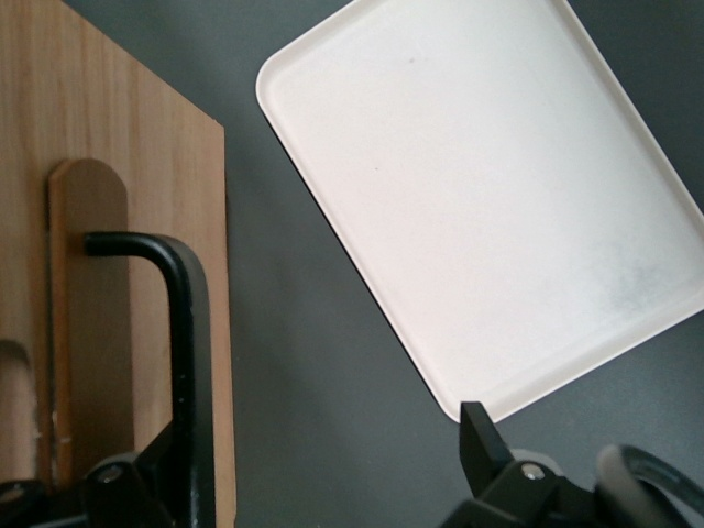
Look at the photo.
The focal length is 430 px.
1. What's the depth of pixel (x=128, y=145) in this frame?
16.8 cm.
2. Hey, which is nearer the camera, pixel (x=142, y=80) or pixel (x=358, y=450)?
Pixel (x=142, y=80).
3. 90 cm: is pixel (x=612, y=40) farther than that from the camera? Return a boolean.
False
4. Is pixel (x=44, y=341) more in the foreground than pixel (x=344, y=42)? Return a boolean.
True
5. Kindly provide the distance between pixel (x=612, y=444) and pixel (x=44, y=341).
42.2 cm.
